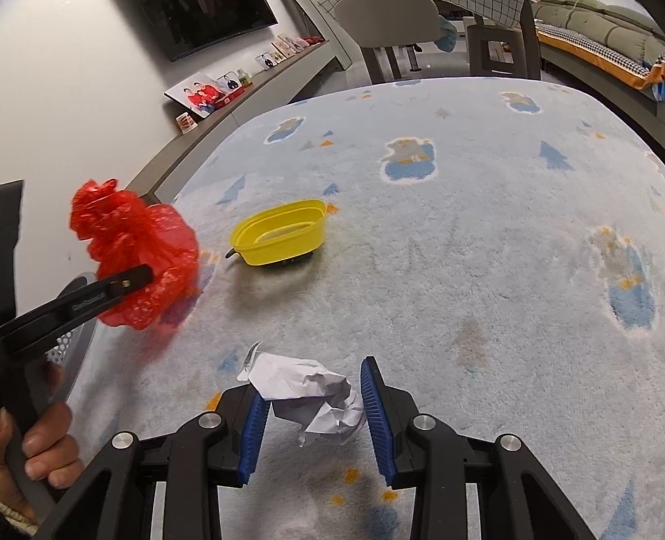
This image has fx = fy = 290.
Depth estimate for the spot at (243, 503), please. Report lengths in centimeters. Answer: About 11.3 centimeters
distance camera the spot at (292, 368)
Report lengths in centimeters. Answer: About 9.7 centimeters
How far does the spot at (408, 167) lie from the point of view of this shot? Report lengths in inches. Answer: About 9.9 inches
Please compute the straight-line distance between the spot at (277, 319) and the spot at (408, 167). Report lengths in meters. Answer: About 0.177 meters
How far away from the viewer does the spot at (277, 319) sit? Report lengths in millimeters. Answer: About 186 millimeters
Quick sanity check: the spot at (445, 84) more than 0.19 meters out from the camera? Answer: Yep
